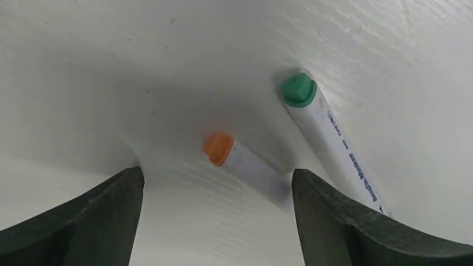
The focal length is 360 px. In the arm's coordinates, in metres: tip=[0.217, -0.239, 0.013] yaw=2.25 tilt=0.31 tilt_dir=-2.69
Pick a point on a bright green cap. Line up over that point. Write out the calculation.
Bright green cap: pixel (298, 90)
Going straight down, the gripper lands at: (216, 173)
Gap right in the image ≈ 0.028 m
Gap up in the image ≈ 0.042 m
Image right, in the arm's axes = (cos(yaw), sin(yaw)) = (cos(2.25), sin(2.25)) = (-0.628, 0.778)
Image up, in the arm's axes = (-sin(yaw), cos(yaw)) = (-0.778, -0.628)
Move = gap right × image right + gap up × image up = 0.028 × (-0.628, 0.778) + 0.042 × (-0.778, -0.628) = (-0.050, -0.005) m
New position = tip + move = (0.217, -0.239) + (-0.050, -0.005) = (0.167, -0.244) m
Length of the move = √((-0.050)² + (-0.005)²) = 0.050 m
Already lined up (within 0.02 m)? 0.050 ≥ 0.02, so no
